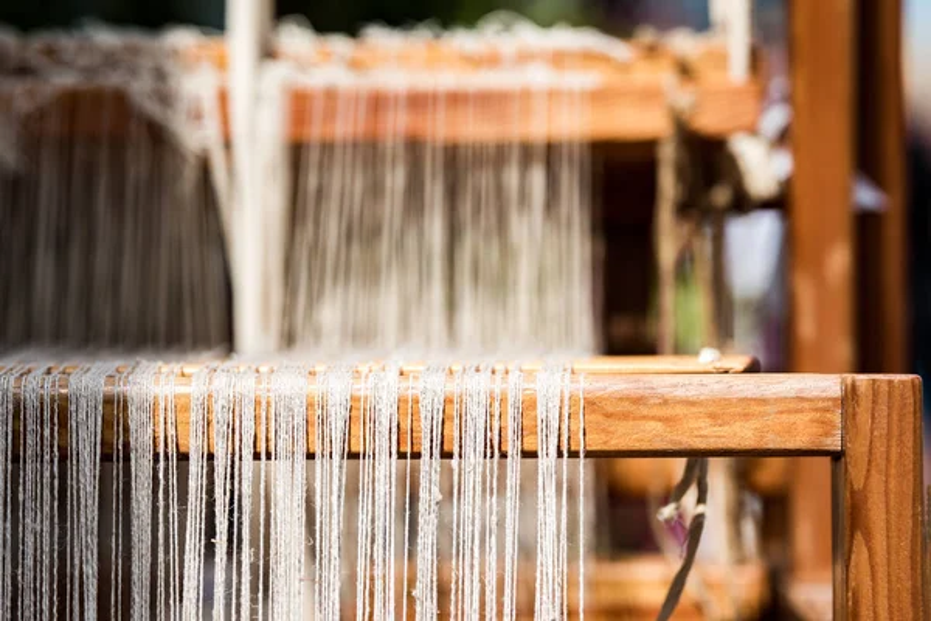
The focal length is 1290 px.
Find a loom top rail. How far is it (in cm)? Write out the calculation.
Location: (478, 111)
Opposite edges: (0, 104), (757, 92)
Apparent size = √((757 − 0)² + (104 − 92)²) = 757 px
True size ≈ 62.0 cm
Distance = focal length × true size / apparent size = 1290 × 62.0 / 757 = 105.7 cm
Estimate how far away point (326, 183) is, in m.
1.12
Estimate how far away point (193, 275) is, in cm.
115.8
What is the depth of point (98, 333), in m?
1.15
